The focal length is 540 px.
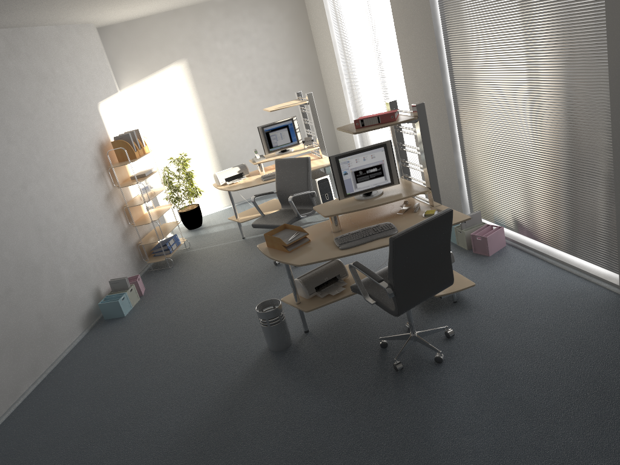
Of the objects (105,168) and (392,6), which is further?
(105,168)

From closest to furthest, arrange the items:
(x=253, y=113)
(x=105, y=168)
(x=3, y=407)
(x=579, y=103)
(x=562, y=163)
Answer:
(x=579, y=103) → (x=562, y=163) → (x=3, y=407) → (x=105, y=168) → (x=253, y=113)

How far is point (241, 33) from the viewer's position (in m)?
7.96

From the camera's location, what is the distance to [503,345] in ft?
12.0

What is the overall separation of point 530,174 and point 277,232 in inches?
85.8

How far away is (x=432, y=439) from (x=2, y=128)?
14.8 ft

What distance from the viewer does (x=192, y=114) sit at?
26.4 ft

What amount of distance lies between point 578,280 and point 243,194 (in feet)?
18.2

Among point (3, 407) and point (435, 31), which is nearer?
point (3, 407)

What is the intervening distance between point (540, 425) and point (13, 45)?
5552 mm

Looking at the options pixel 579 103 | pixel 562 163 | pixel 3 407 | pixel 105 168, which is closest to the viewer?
pixel 579 103

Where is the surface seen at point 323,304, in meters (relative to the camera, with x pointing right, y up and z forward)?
(0.10, -0.57, 4.23)

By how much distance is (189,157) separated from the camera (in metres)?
8.21

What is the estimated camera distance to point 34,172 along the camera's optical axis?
17.1 ft

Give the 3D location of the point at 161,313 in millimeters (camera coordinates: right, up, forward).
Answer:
(-1520, -833, 5491)

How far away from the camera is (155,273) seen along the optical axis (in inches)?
260

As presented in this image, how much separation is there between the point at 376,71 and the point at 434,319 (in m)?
3.70

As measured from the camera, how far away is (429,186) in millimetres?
4271

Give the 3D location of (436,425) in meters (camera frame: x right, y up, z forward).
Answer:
(0.74, -1.12, 3.13)

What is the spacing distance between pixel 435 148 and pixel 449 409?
3268mm

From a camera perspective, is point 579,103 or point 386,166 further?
point 386,166

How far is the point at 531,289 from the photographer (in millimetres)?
4213

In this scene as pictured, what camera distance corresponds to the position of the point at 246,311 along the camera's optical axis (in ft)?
16.6
